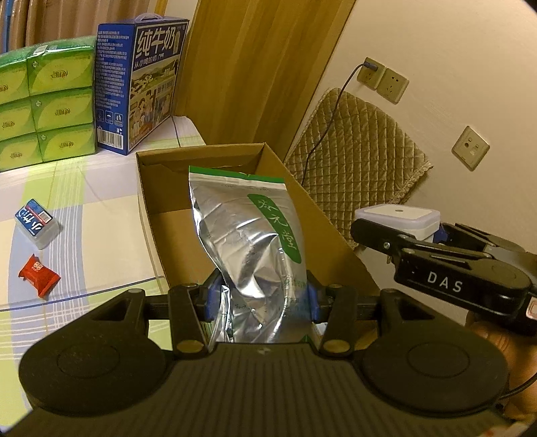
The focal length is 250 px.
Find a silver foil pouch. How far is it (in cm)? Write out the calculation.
Pixel: (247, 222)
Edges: (211, 258), (303, 245)
Span in the image = √((303 − 211)² + (258 − 245)²) = 93 px
Real span ≈ 5.1 cm
Depth = focal length × real span / span in the image = 250 × 5.1 / 93 = 13.7 cm
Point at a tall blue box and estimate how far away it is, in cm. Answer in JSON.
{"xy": [138, 53], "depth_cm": 33.6}
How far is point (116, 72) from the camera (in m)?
0.336
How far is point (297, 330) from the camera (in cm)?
11.4
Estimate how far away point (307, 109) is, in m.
0.873
